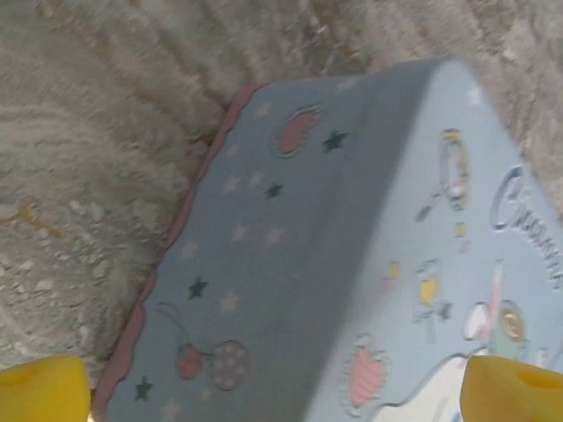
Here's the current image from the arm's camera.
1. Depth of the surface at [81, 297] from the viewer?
5.4 inches
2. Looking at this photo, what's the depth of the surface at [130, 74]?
5.4 inches
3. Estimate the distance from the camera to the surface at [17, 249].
4.8 inches
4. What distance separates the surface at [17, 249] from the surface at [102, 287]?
1.1 inches
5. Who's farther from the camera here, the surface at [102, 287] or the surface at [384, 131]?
the surface at [102, 287]
